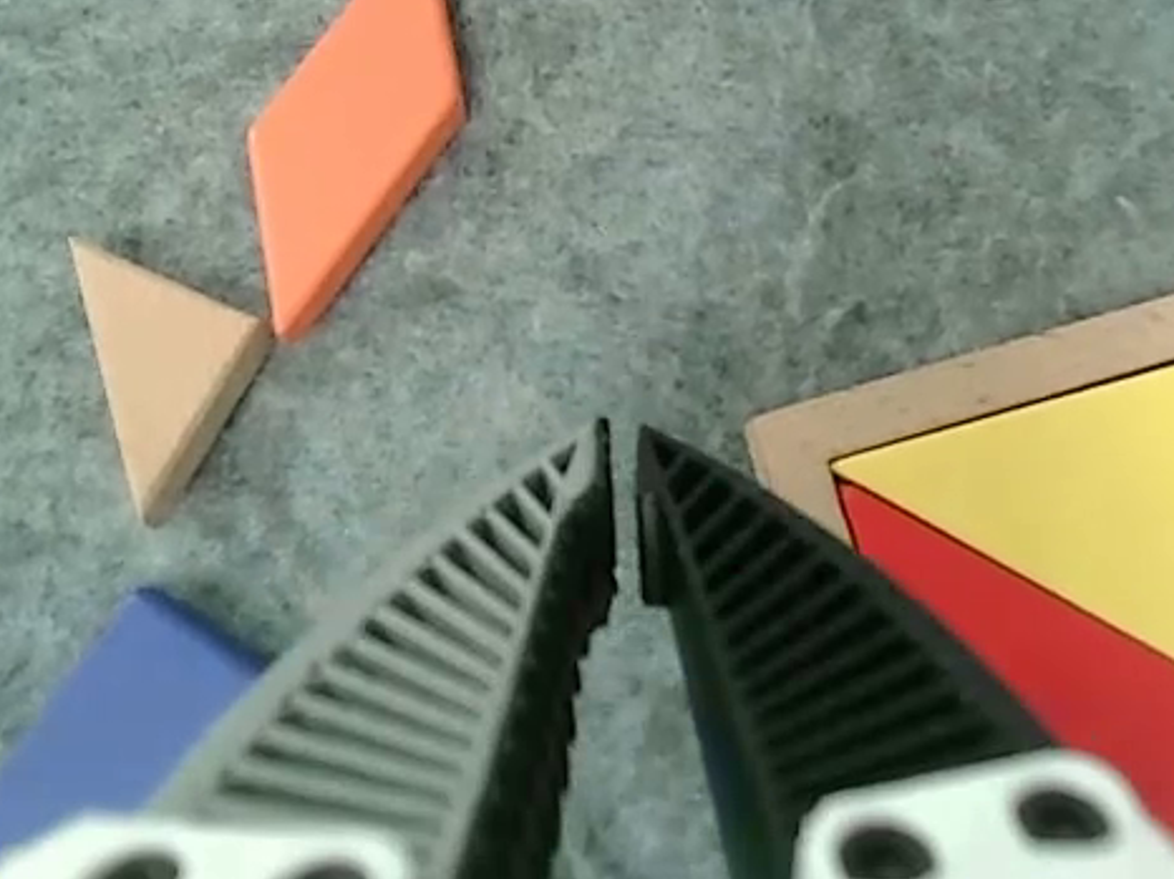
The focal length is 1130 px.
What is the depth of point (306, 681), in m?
0.090
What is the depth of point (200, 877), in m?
0.070
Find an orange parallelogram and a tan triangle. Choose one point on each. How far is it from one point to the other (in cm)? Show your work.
Orange parallelogram: pixel (356, 132), depth ≈ 18.0 cm
Tan triangle: pixel (162, 368), depth ≈ 17.0 cm
Offset in the image plane ≈ 4.5 cm
Depth offset = 18.0 - 17.0 = 1.0 cm
Distance = √(offset in the image plane² + depth offset²) = √(4.5² + 1.0²) = 4.6 cm
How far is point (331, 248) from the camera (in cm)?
17.4
